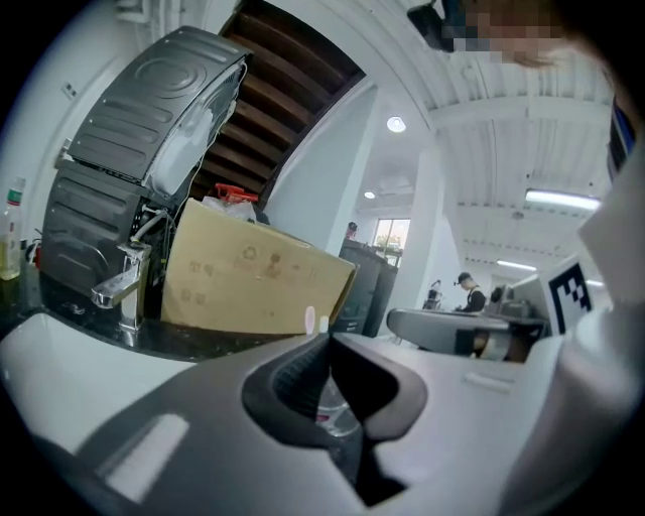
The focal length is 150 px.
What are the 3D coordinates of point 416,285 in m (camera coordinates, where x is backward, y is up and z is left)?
(-1.147, -0.237, -0.763)

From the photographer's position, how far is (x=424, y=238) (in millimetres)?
1193

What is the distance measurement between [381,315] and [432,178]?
1501 mm

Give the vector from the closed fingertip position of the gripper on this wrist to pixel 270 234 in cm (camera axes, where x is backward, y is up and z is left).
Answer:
(-23.3, 10.8, 13.6)

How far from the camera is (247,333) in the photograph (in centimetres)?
37.0

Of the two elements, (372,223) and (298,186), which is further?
(372,223)

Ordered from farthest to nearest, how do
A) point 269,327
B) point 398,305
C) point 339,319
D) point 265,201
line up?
point 265,201
point 398,305
point 339,319
point 269,327

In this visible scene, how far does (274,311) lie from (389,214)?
473.6 cm

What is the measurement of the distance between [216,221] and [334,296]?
0.42 m

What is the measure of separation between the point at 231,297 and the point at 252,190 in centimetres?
202.2

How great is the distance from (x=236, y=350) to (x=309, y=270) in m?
0.28

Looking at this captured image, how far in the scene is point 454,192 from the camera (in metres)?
2.05

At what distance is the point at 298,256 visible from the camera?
395 millimetres

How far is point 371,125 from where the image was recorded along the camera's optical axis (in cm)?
83.8

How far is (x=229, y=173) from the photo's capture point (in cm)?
163.4

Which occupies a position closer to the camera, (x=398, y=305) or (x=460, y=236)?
(x=398, y=305)

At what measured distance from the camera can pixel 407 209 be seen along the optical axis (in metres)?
4.13

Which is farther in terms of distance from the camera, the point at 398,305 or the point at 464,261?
the point at 464,261

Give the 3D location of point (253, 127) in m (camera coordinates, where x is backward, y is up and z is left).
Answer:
(-1.234, 1.385, 0.763)

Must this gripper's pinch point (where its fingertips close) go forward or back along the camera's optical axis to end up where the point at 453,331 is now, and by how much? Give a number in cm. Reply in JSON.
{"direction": "back", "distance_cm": 2.4}

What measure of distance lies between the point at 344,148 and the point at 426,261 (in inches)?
43.07

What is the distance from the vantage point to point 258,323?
15.05 inches

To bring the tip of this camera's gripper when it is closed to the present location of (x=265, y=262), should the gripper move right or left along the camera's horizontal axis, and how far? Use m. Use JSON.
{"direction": "left", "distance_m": 0.152}

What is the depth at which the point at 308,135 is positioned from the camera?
163.3 cm

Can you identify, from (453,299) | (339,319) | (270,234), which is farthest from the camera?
(453,299)

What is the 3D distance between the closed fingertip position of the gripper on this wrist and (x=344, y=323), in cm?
102.4

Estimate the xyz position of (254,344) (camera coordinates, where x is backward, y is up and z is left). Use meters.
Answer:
(-0.341, -0.225, 0.183)
